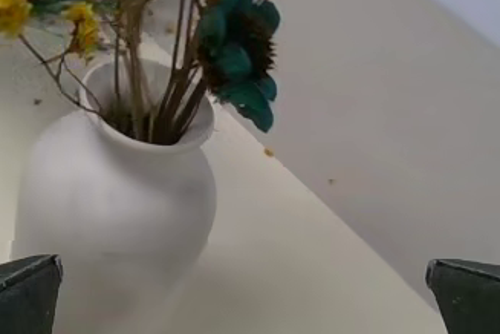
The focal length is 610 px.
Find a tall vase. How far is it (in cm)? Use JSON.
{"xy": [118, 204], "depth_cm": 21.3}
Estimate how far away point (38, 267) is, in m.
0.092
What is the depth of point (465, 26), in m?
0.659
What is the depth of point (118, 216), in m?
0.215
